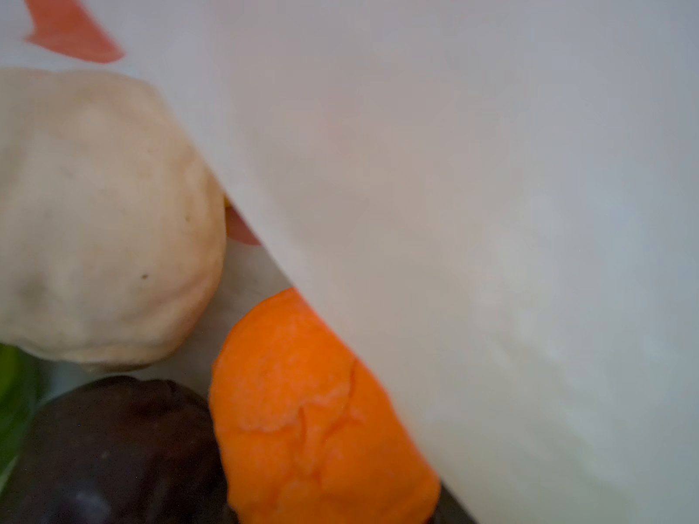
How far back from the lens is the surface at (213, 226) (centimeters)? 7.9 cm
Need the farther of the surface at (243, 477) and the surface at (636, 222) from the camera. the surface at (636, 222)
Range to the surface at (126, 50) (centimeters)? 12.1 cm
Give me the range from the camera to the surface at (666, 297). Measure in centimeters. 15.2 cm
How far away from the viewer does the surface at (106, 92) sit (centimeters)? 7.0 cm
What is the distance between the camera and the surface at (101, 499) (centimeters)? 6.1 cm
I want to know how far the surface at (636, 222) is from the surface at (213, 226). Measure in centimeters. 19.7 cm
